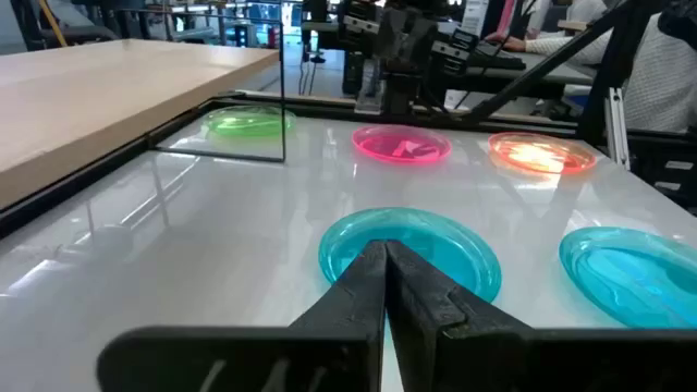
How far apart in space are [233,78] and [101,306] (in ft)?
0.673

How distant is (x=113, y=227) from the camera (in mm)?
338

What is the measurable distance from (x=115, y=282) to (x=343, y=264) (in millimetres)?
182

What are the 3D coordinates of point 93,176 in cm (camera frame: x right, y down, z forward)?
(-30.8, -2.7, 41.7)

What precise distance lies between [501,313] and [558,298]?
274 millimetres

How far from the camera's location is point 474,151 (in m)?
0.568

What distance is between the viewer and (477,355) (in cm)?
4.4

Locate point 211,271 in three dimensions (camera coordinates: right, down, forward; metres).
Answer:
(-0.116, 0.060, 0.292)

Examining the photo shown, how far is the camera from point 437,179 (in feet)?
1.555

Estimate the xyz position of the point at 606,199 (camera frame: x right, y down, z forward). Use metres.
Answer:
(0.326, 0.000, 0.448)

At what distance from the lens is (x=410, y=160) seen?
1.652 ft

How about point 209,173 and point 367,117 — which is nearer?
point 209,173

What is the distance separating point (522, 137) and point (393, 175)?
28.8 cm

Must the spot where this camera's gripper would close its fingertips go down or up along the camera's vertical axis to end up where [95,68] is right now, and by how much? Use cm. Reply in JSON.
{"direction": "up", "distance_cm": 12.8}

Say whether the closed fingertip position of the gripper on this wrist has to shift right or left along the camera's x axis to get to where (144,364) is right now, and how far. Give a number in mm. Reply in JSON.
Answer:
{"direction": "left", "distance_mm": 31}

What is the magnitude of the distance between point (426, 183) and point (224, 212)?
250 mm

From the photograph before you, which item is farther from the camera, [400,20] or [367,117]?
[367,117]

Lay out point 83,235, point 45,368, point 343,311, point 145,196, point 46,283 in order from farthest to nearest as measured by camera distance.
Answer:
1. point 145,196
2. point 83,235
3. point 46,283
4. point 45,368
5. point 343,311

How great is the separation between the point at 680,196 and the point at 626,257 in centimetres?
51.3

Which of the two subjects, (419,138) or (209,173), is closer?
(209,173)

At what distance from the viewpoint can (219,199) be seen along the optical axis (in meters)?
0.393

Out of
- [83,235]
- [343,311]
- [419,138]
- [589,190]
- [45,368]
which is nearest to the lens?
[343,311]

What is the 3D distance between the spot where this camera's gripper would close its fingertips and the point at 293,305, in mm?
177

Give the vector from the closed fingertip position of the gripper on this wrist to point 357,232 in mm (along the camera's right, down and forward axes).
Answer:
(-4, 13, 234)

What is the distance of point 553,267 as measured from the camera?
32.5cm

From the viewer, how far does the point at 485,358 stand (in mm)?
42

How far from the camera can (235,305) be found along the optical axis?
0.864ft
